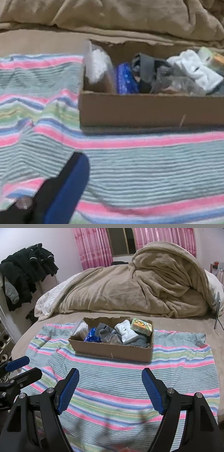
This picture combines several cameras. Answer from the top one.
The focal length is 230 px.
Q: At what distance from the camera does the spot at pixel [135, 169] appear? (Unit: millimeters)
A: Around 279 mm.
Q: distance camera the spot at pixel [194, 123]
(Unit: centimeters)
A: The spot at pixel [194, 123] sits about 32.3 cm away.
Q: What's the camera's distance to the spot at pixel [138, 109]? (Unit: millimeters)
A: 296 mm.
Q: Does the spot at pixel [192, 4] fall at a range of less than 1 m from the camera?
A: yep
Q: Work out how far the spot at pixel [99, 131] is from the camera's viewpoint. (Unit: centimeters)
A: Depth: 32.3 cm.
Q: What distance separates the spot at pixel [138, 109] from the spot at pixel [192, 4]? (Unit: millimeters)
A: They're about 366 mm apart.
